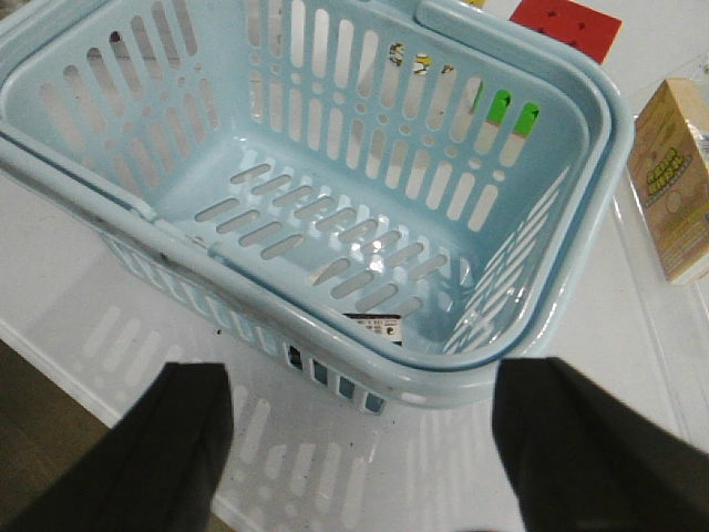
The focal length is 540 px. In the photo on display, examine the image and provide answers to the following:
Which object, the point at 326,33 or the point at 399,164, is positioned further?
the point at 399,164

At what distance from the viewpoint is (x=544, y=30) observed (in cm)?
48.0

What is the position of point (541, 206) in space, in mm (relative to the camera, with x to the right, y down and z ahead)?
(114, -28, 330)

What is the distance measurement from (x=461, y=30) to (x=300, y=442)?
11.20 inches

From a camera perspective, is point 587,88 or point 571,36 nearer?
point 587,88

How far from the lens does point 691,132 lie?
432mm

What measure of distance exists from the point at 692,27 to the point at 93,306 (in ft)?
2.32

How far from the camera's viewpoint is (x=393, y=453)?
0.38 metres

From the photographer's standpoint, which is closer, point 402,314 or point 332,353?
point 332,353

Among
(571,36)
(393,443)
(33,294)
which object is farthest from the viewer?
(571,36)

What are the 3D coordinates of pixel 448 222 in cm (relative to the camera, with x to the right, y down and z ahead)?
(7.9, -2.5, 44.6)

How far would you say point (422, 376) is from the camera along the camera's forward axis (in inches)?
8.19

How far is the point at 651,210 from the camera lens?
1.562 feet

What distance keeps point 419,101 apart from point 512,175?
85mm

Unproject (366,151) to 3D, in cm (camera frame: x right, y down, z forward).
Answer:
(1.2, -8.2, 43.8)

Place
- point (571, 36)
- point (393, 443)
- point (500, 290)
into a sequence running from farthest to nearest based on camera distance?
point (571, 36) > point (393, 443) > point (500, 290)

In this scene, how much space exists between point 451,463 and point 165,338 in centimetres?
22.2

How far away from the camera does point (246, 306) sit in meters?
0.23

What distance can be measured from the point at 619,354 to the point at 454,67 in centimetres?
25.5

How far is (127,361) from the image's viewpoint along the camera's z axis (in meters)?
0.39

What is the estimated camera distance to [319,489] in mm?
360

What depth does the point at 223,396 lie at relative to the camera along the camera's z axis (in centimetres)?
10.5

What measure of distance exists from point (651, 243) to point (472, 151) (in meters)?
0.21
